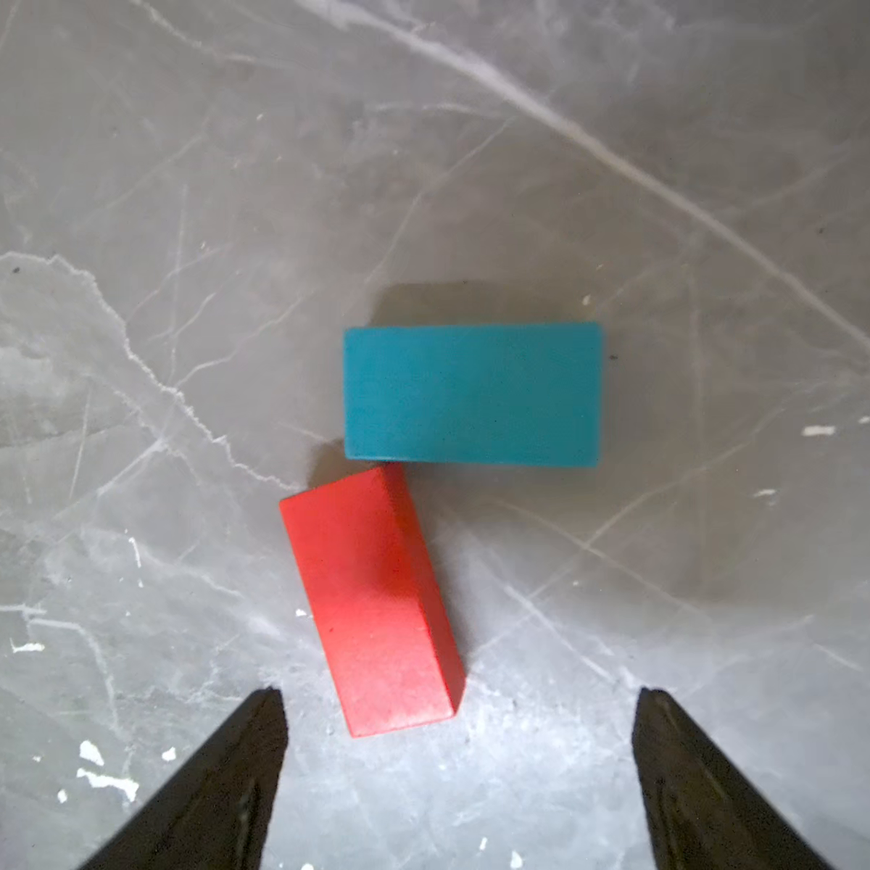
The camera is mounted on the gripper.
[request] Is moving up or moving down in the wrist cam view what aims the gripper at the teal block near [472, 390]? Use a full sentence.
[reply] Going by the hand-eye camera, the hand must shift toward the teal block near [472, 390] up.
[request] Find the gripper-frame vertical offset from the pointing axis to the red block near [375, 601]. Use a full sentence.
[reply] Measured in the wrist cam image, the red block near [375, 601]'s vertical distance from the end effector's aim line is 1 millimetre up.
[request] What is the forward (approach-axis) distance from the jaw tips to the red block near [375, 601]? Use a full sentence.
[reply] In the pointing direction, the distance still to close between the jaws and the red block near [375, 601] is 28 millimetres.
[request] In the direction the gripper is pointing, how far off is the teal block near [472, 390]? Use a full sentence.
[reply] The axial distance from the jaws to the teal block near [472, 390] is 41 millimetres.
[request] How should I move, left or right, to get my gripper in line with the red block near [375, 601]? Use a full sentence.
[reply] To center on the red block near [375, 601], the arm must translate left.
